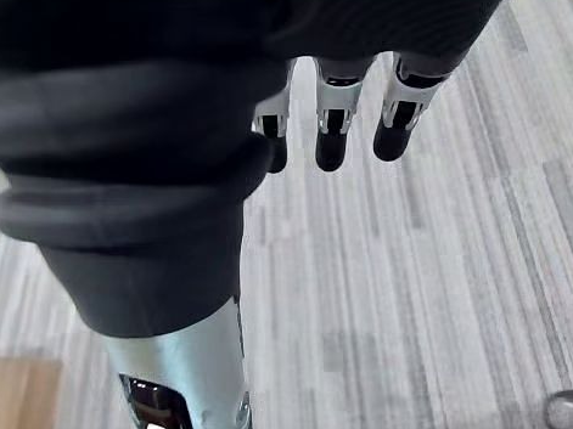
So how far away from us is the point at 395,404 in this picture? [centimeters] It's about 54.7 cm away.
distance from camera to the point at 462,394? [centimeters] The camera is 51.2 cm from the point at 462,394.
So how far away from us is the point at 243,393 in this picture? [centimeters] 8.8 cm.
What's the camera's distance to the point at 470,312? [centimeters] I'd say 55.1 cm.
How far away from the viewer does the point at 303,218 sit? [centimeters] It's 77.4 cm away.
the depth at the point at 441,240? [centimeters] About 61.6 cm from the camera.
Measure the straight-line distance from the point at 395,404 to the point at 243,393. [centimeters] I'd say 55.0 cm.
